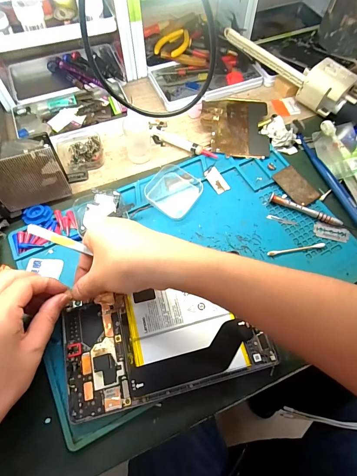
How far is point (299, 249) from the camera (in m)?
0.338
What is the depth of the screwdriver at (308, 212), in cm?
36.0
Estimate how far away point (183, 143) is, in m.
0.406
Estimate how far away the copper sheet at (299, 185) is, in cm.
38.0
